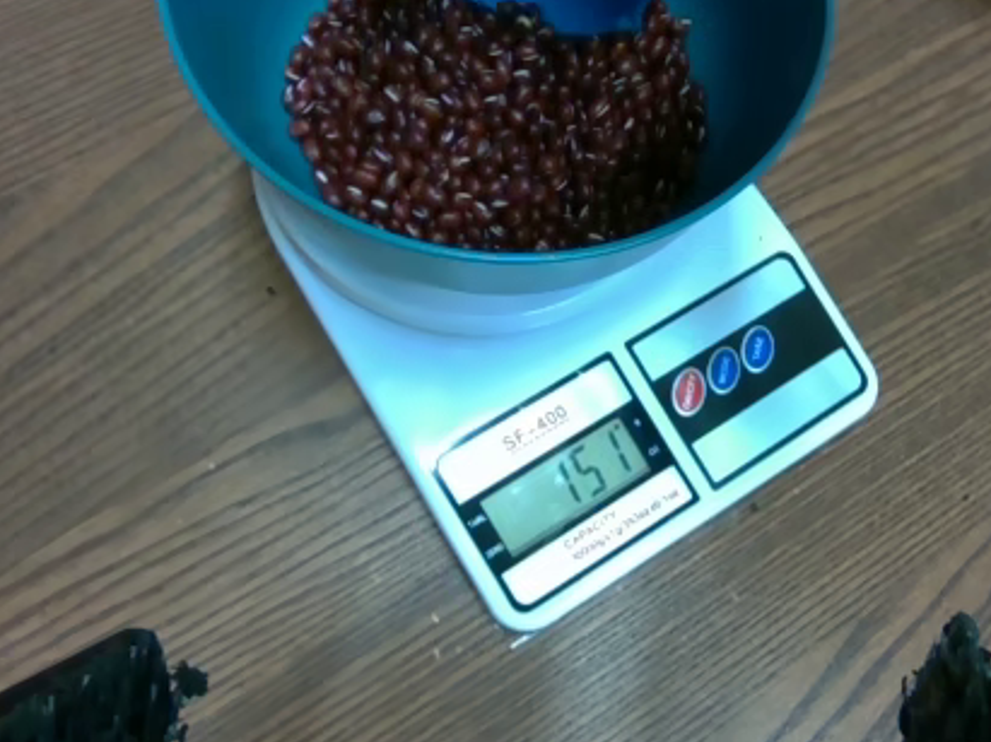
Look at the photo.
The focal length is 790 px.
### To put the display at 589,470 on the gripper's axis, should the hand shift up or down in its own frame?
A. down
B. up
A. down

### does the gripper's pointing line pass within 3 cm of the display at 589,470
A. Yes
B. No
B. No

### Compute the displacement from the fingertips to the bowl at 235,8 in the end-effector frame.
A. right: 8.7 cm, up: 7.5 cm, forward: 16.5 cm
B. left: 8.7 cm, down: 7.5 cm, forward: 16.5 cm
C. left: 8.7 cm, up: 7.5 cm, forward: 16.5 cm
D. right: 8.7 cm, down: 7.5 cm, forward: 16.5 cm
C. left: 8.7 cm, up: 7.5 cm, forward: 16.5 cm

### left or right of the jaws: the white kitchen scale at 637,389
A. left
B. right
B. right

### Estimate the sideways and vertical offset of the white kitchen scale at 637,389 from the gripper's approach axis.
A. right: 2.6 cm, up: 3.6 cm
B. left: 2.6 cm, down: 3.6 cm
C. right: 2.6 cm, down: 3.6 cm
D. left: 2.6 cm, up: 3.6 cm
C. right: 2.6 cm, down: 3.6 cm

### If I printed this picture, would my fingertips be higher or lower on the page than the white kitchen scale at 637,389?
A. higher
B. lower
B. lower

